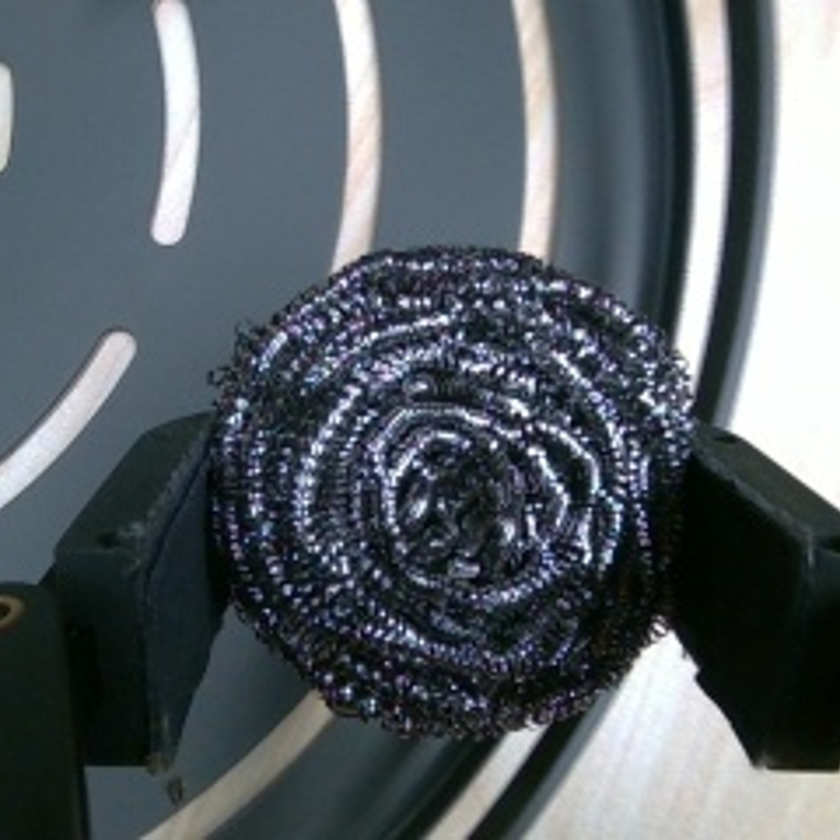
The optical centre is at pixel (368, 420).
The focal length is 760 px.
Find the round steel-wool scourer in the camera frame (x right, y down, z forward) and report its coordinates in cm.

(0.9, 0.2, 8.2)

